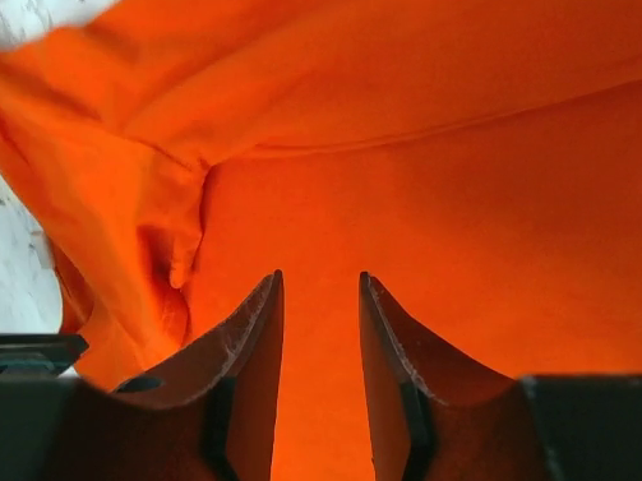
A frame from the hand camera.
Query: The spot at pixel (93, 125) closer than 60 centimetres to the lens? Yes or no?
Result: yes
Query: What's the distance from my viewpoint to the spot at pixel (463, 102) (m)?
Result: approximately 0.15 metres
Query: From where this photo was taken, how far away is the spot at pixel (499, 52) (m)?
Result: approximately 0.14 metres
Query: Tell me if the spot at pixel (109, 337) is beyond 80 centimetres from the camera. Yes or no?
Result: no
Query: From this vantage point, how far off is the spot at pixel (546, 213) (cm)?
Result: approximately 15 centimetres
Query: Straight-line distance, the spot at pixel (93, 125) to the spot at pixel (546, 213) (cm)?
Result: approximately 22 centimetres
